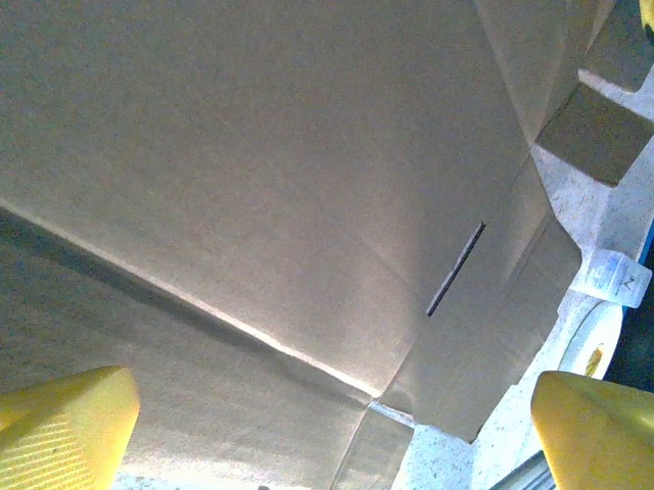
sensor-to-creased cardboard at (x=254, y=154) distance - 12.0 cm.
the roll at (x=592, y=341) depth value - 36.9 cm.
the surface at (x=238, y=113) distance from viewpoint - 11.3 cm.
